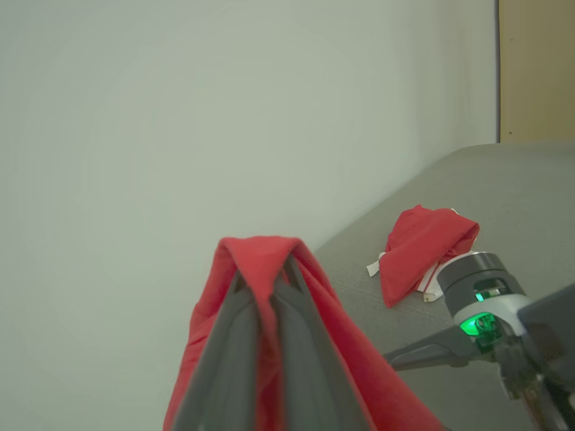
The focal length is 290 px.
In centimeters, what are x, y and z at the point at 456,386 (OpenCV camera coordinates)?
(25.7, 26.0, 45.2)

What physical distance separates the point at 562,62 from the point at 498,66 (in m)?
0.266

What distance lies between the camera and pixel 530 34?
1.249m

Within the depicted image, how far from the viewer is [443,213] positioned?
20.15 inches

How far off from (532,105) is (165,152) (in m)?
1.682

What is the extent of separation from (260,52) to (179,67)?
7.41 inches

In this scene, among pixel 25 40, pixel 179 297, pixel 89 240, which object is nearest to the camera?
pixel 25 40

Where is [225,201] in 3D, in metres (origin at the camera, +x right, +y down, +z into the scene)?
(-0.131, -0.030, 0.621)

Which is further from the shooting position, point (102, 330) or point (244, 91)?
point (244, 91)

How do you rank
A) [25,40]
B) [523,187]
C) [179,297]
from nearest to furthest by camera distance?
[25,40] < [179,297] < [523,187]

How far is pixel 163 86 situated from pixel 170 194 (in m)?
0.194

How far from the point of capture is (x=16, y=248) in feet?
1.320

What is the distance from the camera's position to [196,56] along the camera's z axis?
52.1cm

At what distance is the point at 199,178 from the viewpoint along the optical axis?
0.573 meters

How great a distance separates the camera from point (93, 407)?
0.506 m

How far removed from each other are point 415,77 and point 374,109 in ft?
0.896

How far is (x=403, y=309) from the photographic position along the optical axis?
51.7 cm

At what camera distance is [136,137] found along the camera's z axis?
0.484 metres

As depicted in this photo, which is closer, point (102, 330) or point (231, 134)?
point (102, 330)

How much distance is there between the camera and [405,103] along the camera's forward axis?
100.3cm

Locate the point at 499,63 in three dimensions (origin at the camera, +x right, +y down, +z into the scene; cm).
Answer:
(104.6, -74.7, 142.0)

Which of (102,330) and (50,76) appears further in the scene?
(102,330)

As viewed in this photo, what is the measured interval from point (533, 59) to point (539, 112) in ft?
0.808
